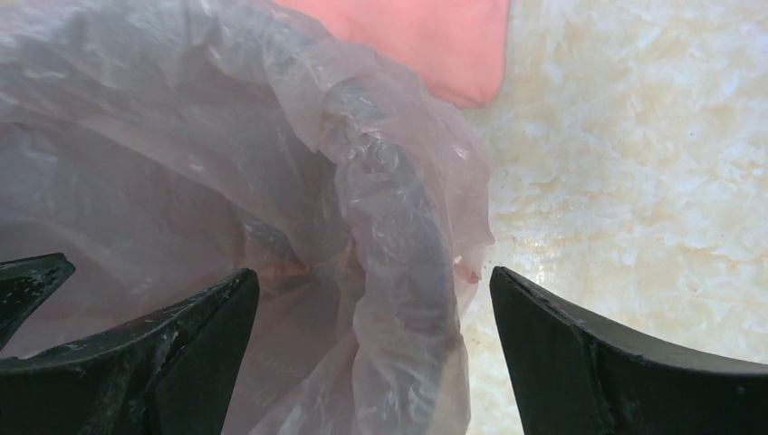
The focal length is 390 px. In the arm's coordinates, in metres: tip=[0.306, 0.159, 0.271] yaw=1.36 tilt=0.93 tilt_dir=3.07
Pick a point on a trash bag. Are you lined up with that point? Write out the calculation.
Trash bag: pixel (225, 145)
Spot straight below the gripper: (373, 274)
Gap right in the image ≈ -0.123 m
Gap up in the image ≈ 0.076 m
Image right, in the arm's axes = (cos(yaw), sin(yaw)) = (cos(1.36), sin(1.36)) = (0.209, 0.978)
Image up, in the arm's axes = (-sin(yaw), cos(yaw)) = (-0.978, 0.209)
Move = gap right × image right + gap up × image up = -0.123 × (0.209, 0.978) + 0.076 × (-0.978, 0.209) = (-0.100, -0.104) m
Target = tip + move = (0.306, 0.159) + (-0.100, -0.104) = (0.206, 0.055) m
Distance to move = √((-0.100)² + (-0.104)²) = 0.144 m
Lined up (within 0.02 m)? 0.144 ≥ 0.02, so no
